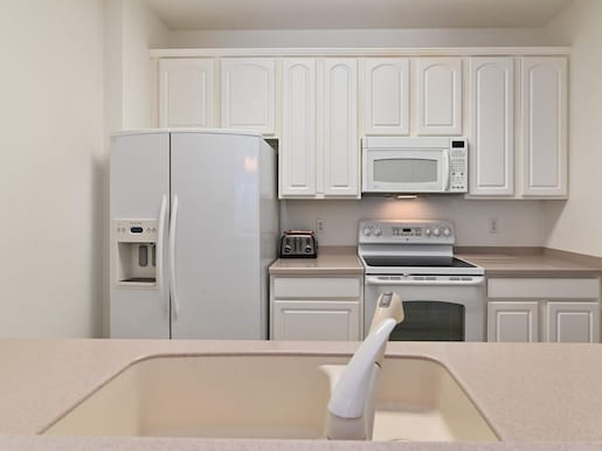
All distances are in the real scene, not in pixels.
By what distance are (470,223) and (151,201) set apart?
2.33 m

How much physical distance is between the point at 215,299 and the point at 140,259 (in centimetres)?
55

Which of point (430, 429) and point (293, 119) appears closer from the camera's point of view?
point (430, 429)

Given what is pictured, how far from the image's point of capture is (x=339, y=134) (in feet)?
9.26

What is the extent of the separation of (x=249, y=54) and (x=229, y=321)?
1.84 m

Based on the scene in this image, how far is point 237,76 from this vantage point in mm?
2865

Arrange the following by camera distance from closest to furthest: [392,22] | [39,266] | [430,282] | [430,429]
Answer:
[430,429] < [39,266] < [430,282] < [392,22]

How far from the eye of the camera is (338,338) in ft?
8.18

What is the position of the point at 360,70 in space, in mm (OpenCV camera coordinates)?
(425, -1099, 2800)

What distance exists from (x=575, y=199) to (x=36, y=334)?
3285 mm

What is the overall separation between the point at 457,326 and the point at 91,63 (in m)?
2.75

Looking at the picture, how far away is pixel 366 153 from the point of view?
278 centimetres

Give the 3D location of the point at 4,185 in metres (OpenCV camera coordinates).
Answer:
(-1.30, -0.18, 1.85)

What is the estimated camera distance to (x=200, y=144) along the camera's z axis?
2.32 m

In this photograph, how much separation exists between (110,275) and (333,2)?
2.30m

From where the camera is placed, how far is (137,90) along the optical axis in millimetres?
2761

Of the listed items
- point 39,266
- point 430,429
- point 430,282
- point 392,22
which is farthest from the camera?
point 392,22

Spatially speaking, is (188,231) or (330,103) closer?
(188,231)

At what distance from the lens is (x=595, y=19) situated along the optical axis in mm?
2371

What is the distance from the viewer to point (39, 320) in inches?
82.6

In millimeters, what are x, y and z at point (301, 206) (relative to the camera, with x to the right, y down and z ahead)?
(5, -156, 3215)

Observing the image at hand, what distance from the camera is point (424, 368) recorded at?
962mm

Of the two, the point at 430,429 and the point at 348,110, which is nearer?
the point at 430,429
